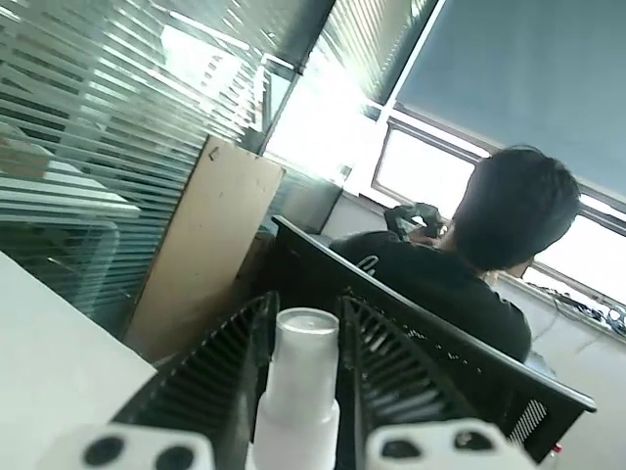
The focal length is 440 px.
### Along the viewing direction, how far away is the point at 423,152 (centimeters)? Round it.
Around 217 cm.

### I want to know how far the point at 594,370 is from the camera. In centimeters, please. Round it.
Its depth is about 194 cm.

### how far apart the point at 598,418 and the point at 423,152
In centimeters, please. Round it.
143 cm

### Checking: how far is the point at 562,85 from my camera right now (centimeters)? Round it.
It's 181 cm away.

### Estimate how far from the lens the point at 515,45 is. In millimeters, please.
Around 1869 mm.

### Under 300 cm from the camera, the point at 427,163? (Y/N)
Y.

